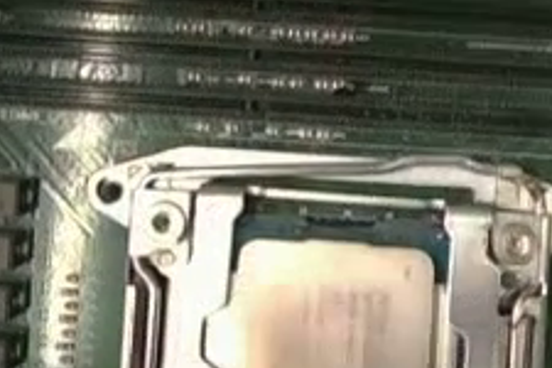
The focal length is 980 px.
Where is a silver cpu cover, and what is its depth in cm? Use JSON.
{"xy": [266, 342], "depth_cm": 18.8}
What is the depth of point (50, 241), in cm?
19.6
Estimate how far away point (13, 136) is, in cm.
19.7
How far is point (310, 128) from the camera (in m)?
0.198
